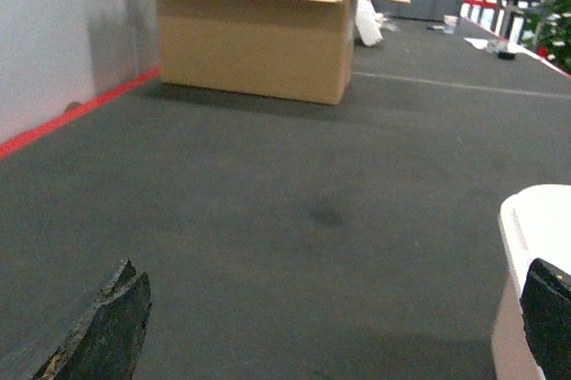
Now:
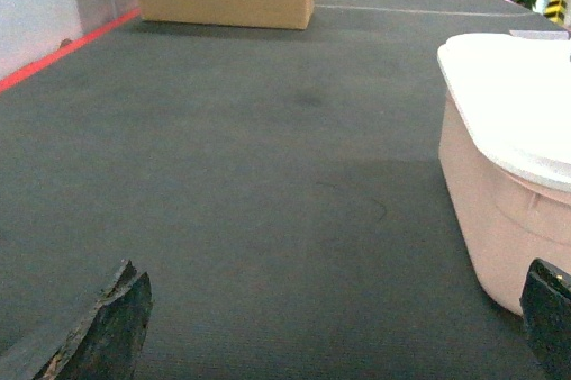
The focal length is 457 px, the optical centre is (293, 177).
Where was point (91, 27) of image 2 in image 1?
[106, 87]
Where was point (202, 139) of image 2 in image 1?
[181, 273]
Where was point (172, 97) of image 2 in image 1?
[164, 196]
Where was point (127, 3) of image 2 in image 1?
[150, 61]
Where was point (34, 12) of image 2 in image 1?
[36, 77]
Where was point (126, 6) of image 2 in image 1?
[149, 63]
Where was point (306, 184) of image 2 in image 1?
[299, 376]
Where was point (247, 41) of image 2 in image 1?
[270, 117]
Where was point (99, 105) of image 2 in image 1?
[75, 201]
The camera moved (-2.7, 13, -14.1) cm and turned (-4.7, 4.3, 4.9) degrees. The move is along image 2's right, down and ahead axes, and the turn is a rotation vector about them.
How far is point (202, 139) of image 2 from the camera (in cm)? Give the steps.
Same point in image 1: (181, 273)
Lens distortion: small
Without the rotation = (181, 273) rotated by (4.7, -4.3, -4.9) degrees = (153, 247)
Parallax in y = 247 - 139 = 108 px
Pixels from centre = 247 - 177 = 70 px
Depth = (focal length * move down - pixels from centre * move ahead) / parallax = (457 * 13 - 70 * (-14.1)) / 108 = (5941 - (-987)) / 108 = 6928 / 108 = 64.1 cm
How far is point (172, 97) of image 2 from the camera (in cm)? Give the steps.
Same point in image 1: (164, 196)
Lens distortion: small
Without the rotation = (164, 196) rotated by (4.7, -4.3, -4.9) degrees = (127, 171)
Parallax in y = 171 - 97 = 74 px
Pixels from centre = 171 - 177 = -6 px
Depth = (focal length * move down - pixels from centre * move ahead) / parallax = (457 * 13 - (-6) * (-14.1)) / 74 = (5941 - 84.6) / 74 = 5856.4 / 74 = 79.1 cm
